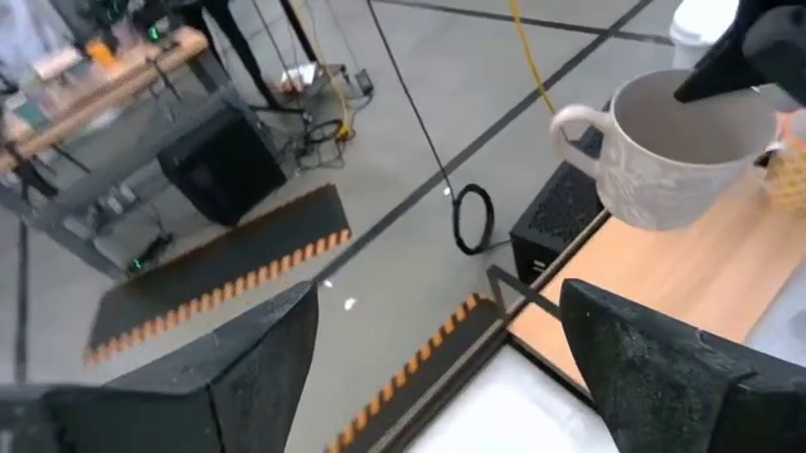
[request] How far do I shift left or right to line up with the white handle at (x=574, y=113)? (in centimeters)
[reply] Right 11.7 cm
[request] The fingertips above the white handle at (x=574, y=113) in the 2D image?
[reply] No
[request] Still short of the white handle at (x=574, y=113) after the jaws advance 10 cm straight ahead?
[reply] Yes
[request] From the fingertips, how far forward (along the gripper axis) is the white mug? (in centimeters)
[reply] 24.3 cm
